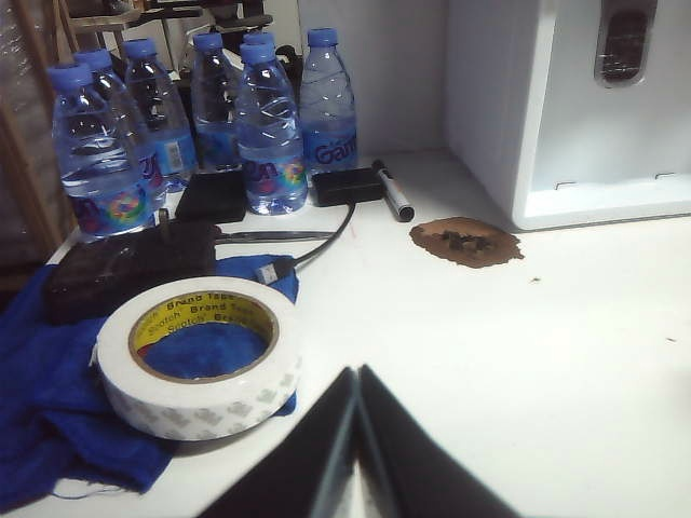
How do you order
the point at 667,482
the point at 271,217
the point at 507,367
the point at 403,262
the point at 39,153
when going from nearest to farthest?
the point at 667,482, the point at 507,367, the point at 403,262, the point at 271,217, the point at 39,153

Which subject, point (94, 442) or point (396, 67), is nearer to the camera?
point (94, 442)

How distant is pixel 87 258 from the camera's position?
39.5cm

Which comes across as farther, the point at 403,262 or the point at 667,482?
the point at 403,262

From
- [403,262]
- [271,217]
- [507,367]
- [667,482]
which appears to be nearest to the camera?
[667,482]

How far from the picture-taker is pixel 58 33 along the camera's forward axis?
4.603 feet

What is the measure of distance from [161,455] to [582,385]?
0.27 m

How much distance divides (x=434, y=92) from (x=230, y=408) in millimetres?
515

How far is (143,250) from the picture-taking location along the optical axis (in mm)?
400

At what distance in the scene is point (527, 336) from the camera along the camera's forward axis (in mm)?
357

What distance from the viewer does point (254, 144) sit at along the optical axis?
517 mm

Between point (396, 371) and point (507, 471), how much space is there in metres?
0.10

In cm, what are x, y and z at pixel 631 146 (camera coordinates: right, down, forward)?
(27.2, -11.3, 48.6)

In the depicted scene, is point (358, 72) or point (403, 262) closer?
point (403, 262)

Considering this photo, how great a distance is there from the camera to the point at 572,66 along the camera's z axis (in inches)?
16.48

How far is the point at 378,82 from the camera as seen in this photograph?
2.110ft

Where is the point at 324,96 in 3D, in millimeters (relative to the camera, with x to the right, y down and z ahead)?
(-35, -188, 562)

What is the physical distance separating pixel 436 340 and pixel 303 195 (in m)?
0.28

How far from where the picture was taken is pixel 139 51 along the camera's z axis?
561 millimetres

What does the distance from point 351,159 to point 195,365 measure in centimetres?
37.2

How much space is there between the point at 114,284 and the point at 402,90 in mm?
443

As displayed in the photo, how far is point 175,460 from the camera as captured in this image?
0.983ft

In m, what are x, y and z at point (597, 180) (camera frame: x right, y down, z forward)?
(0.250, -0.082, 0.508)
